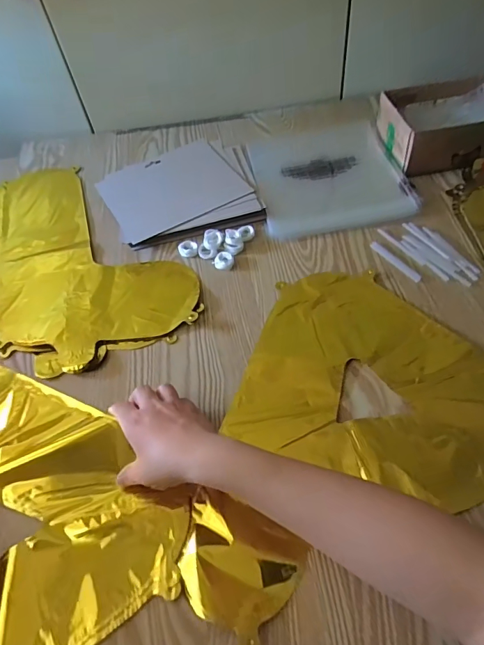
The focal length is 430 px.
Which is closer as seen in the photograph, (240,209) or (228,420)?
(228,420)

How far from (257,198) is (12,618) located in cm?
53.9

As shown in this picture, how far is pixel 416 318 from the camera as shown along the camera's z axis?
48.6cm

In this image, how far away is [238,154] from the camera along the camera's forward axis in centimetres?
68.7

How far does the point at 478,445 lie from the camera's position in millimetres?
396

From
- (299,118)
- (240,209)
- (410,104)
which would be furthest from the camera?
(299,118)

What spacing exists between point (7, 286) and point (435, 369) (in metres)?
0.536

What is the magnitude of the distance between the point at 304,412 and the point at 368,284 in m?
0.188

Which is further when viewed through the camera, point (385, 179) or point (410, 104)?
point (410, 104)

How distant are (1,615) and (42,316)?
30.8cm

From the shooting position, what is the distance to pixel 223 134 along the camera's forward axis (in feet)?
2.420

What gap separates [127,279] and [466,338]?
16.17 inches

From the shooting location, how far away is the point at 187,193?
0.631 m

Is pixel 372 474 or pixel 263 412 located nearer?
pixel 372 474

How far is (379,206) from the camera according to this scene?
59.5 centimetres

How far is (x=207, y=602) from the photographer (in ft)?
1.112

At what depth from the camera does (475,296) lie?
0.499m

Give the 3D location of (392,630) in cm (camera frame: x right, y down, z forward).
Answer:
(11.2, 22.9, 32.1)

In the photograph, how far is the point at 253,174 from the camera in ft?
2.151

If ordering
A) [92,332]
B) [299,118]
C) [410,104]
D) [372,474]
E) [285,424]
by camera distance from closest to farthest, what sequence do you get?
[372,474], [285,424], [92,332], [410,104], [299,118]

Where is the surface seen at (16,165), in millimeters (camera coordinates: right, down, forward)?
(-402, -280, 753)

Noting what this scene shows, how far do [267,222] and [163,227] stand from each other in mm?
148

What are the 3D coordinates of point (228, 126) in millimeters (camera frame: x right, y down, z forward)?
(-25, -352, 759)
